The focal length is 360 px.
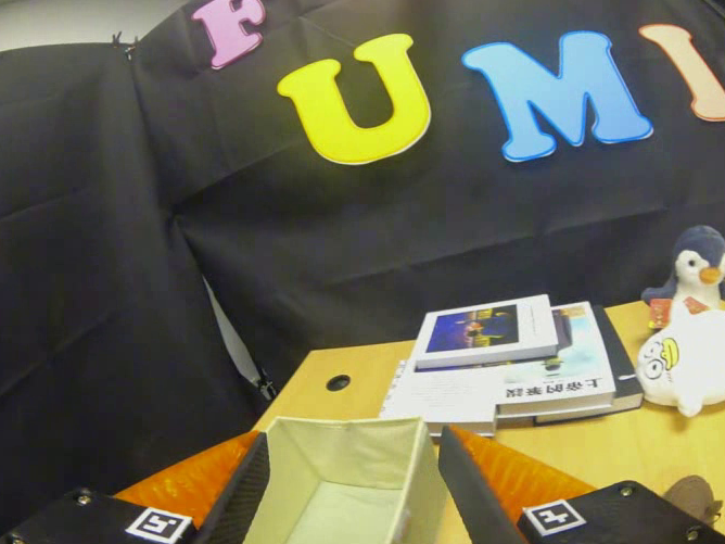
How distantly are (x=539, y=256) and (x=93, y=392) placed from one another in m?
1.072

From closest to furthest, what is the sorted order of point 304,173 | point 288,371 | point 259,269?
point 304,173 → point 259,269 → point 288,371

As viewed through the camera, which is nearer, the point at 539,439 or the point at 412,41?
the point at 539,439

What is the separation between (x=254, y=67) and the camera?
0.704m

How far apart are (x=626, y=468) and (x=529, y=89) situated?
74.0cm

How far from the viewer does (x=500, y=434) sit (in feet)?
1.362

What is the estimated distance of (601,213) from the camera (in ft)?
2.006

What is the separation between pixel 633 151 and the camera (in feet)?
1.731

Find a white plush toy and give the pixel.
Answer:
(698,358)

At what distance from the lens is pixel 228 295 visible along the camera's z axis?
100.5cm

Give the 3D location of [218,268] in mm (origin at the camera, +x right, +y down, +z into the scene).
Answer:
(-411, -15, 964)

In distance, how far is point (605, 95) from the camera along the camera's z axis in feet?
1.634

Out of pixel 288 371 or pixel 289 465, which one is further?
pixel 288 371

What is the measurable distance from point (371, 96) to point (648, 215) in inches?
25.75

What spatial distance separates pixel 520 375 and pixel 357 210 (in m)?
0.522

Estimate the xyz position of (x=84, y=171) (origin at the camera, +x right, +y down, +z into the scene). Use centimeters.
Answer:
(-70.3, -31.5, 66.9)

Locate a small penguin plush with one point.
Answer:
[697, 274]

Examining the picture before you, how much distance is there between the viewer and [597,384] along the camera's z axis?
35.7 centimetres

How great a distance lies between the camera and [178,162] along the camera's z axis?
0.860 m

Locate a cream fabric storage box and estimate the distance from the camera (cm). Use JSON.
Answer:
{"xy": [342, 521], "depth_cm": 35.3}
